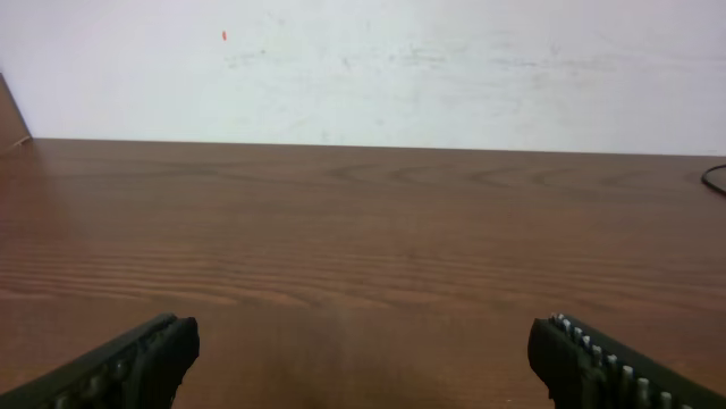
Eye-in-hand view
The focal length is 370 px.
1. Depth order question: does pixel (155, 184) come after pixel (587, 159) going away from the camera?
nope
2. Which of pixel (436, 333) or pixel (442, 96) is the shorter distance from the camera?
pixel (436, 333)
3. Estimate how far pixel (587, 159) lies from pixel (669, 357) in the physical scene.
38.8 cm
4. From the camera, how far is pixel (361, 34)?
52.4 cm
5. From this vantage point, how far off is pixel (669, 357)?
28.3 cm
6. Please report the distance between the lens and pixel (614, 126).
58.9 cm
7. How far does pixel (155, 184) sit from pixel (436, 333)?
40.9 cm
